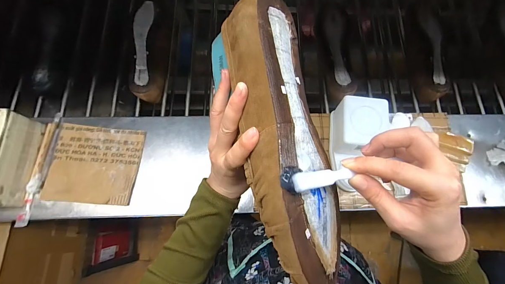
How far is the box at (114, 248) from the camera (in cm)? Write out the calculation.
Edge pixels: (93, 248), (131, 248)
Physical size ≈ 16.4 cm
Apparent size = 131 - 93 = 38 px
Focal length ≈ 250 px
Distance = focal length * physical size / apparent size = 250 * 16.4 / 38 = 107.9 cm
